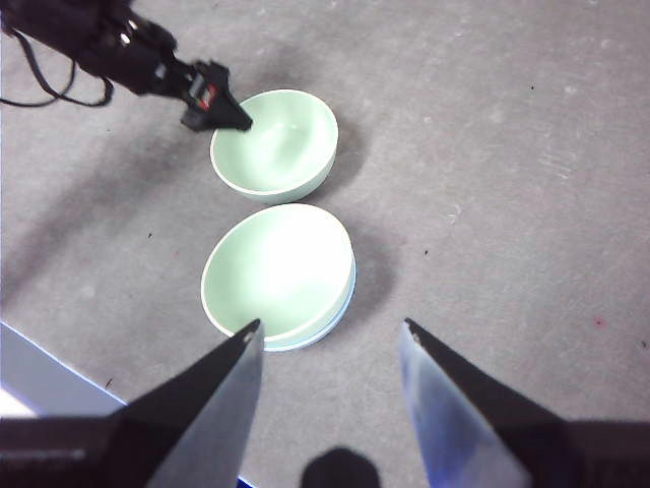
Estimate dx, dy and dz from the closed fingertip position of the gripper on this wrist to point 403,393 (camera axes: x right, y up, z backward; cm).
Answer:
(6.1, -10.5, -26.3)

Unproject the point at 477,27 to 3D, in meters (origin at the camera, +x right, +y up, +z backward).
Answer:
(0.181, 0.269, -0.577)

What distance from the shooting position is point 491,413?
82mm

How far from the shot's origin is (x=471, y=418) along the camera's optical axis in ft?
0.27

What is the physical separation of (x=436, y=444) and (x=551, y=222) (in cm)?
39.7

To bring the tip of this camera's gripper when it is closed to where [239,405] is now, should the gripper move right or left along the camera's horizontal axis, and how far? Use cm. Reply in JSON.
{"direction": "left", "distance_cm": 2.1}

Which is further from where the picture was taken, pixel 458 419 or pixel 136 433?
pixel 458 419

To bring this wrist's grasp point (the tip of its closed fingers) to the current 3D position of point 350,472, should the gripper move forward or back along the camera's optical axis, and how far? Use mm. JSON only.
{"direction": "forward", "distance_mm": 207}

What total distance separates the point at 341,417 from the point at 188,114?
31.5cm

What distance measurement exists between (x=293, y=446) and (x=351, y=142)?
32.5cm

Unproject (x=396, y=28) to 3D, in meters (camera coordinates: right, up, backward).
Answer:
(0.083, 0.278, -0.599)

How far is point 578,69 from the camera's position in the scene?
522mm

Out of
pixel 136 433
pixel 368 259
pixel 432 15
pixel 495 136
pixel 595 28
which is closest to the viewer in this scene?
pixel 136 433

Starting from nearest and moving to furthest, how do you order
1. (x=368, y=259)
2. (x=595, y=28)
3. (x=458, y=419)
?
(x=458, y=419) → (x=368, y=259) → (x=595, y=28)

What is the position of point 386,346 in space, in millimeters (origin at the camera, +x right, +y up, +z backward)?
(49, -95, -418)

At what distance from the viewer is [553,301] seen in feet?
1.35

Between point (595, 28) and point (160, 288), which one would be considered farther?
point (595, 28)

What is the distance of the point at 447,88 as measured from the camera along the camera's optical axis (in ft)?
1.77

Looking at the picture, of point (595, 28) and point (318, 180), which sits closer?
point (318, 180)

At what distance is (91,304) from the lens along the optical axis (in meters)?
0.48

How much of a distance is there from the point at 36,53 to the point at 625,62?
80.4 centimetres

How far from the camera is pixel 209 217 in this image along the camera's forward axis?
514 mm

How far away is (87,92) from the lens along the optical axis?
0.64 m

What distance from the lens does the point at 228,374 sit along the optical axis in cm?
9.5

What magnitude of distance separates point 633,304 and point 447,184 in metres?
0.20

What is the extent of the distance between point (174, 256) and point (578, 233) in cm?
40.9

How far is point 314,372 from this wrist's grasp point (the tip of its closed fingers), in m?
0.30
